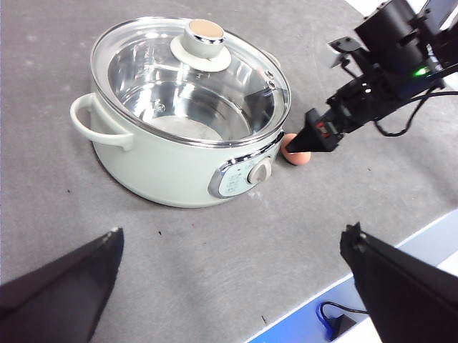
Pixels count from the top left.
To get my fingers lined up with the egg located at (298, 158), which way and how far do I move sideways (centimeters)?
Right: 10.4 cm.

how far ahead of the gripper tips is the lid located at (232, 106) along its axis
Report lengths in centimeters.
39.6 cm.

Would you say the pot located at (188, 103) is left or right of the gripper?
Left.

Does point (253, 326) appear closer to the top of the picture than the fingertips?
No.

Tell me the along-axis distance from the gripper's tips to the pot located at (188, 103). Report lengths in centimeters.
40.3 cm.

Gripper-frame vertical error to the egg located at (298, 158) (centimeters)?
Down: 9.3 cm.

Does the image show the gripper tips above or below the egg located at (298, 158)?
Below.

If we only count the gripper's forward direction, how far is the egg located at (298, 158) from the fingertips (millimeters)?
387 mm.

